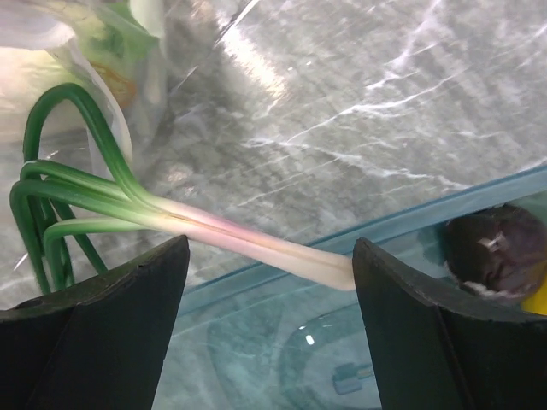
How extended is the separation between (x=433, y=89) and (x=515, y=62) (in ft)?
0.172

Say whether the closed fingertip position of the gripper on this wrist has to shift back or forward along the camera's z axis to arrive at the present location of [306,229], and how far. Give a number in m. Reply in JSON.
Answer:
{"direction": "forward", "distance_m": 0.088}

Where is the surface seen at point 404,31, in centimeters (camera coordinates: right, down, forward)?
(7.9, -10.9, 21.0)

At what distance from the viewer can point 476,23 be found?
0.207 metres

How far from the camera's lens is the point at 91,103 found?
141 mm

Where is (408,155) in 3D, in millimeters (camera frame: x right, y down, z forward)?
(86, -32, 224)

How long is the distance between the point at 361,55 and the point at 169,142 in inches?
5.51

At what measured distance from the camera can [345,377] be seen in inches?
10.08

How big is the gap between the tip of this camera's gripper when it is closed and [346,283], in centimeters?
3.9

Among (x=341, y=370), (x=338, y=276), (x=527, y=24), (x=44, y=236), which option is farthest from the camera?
(x=341, y=370)

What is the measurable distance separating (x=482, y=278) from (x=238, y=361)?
0.182 meters

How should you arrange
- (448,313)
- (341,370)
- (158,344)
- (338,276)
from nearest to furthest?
(448,313) < (158,344) < (338,276) < (341,370)

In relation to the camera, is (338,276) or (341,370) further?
(341,370)

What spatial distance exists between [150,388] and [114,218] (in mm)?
72

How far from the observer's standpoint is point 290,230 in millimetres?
238

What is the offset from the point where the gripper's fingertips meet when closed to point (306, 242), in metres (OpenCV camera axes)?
(0.024, 0.009, 0.090)

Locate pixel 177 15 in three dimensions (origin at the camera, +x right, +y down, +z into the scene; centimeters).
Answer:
(-6.7, -12.1, 21.5)

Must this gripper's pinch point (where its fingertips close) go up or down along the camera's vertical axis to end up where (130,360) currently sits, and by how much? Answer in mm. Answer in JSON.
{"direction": "down", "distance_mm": 25}

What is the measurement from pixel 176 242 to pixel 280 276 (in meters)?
0.123

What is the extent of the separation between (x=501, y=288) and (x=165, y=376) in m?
0.246

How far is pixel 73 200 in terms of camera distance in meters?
0.145

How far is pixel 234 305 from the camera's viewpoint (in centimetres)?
25.0

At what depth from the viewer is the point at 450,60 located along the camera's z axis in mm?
212

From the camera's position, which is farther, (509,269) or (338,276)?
(509,269)

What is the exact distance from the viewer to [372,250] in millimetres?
122

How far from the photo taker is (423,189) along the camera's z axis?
0.747 feet

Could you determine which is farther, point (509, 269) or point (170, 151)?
point (170, 151)
